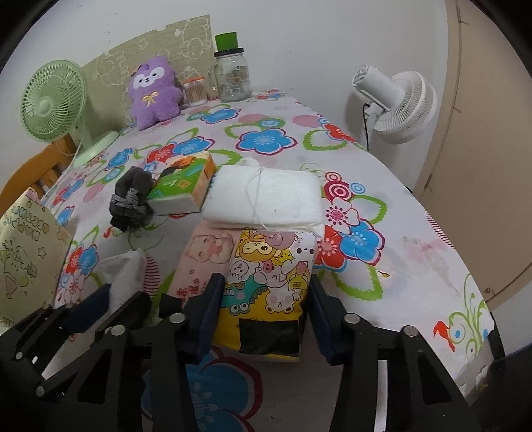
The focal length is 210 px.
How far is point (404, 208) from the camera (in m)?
0.162
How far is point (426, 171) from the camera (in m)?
0.878
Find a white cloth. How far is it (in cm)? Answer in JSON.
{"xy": [246, 197], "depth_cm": 14.8}
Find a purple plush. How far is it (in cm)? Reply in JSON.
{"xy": [156, 96], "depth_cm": 36.8}
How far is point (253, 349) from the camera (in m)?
0.086
